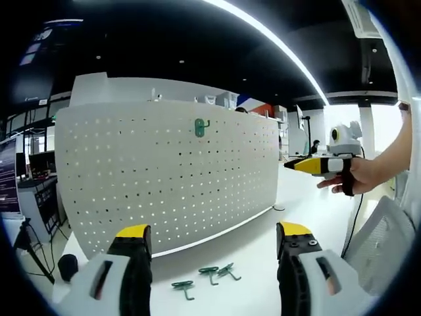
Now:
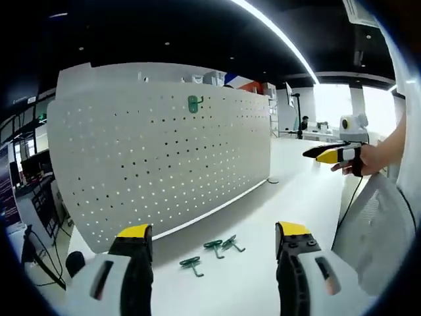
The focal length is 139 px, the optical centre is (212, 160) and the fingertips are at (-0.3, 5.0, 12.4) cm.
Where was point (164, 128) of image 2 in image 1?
[168, 150]
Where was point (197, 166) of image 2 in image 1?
[199, 191]
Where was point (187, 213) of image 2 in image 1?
[186, 237]
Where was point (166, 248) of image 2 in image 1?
[159, 269]
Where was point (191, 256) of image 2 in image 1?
[184, 280]
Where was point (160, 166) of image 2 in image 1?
[162, 188]
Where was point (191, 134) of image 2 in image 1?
[195, 158]
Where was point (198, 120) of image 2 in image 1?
[204, 145]
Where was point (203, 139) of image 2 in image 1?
[208, 164]
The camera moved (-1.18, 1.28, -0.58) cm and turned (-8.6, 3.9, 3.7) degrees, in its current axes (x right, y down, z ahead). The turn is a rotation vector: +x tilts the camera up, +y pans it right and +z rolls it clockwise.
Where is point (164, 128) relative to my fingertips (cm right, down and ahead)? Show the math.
Match in image 1: (168, 150)
Lens distortion: small
Corrected for the turn = (168, 150) rotated by (8.6, -3.9, -3.7) degrees = (155, 131)
Shift in x = 155 - 164 = -9 px, too small to triangulate
Depth by eye ≈ 28.0 cm
Right of the camera ≈ -10.3 cm
Down from the camera ≈ -6.9 cm
Offset = (right, down, depth) - fingertips = (-10.3, -6.9, 28.0) - (-0.3, 5.0, 12.4) = (-10.0, -11.9, 15.6) cm
If I closed now, would that point be between the fingertips? no
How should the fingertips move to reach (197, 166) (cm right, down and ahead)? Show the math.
Match in image 1: (199, 191)
Lens distortion: small
Corrected for the turn = (199, 191) rotated by (8.6, -3.9, -3.7) degrees = (191, 171)
Shift in x = 191 - 197 = -6 px, too small to triangulate
Depth by eye ≈ 34.9 cm
Right of the camera ≈ -3.9 cm
Down from the camera ≈ 1.6 cm
Offset = (right, down, depth) - fingertips = (-3.9, 1.6, 34.9) - (-0.3, 5.0, 12.4) = (-3.6, -3.4, 22.5) cm
If I closed now, would that point be between the fingertips? no
